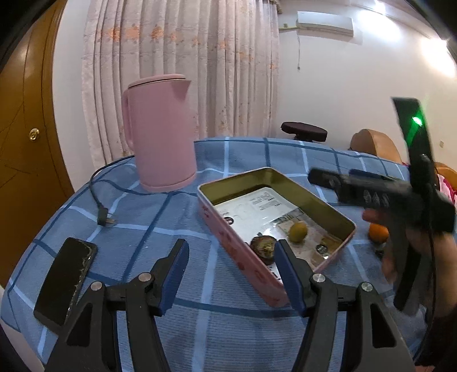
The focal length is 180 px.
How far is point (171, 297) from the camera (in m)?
0.073
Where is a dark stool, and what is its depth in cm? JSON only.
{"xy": [303, 132], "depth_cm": 189.7}
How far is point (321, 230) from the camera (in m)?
0.249
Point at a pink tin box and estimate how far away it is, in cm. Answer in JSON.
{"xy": [228, 231], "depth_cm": 19.7}
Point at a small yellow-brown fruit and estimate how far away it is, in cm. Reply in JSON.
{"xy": [297, 229], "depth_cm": 22.6}
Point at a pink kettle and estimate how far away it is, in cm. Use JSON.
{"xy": [161, 134], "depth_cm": 28.8}
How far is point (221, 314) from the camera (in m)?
0.147
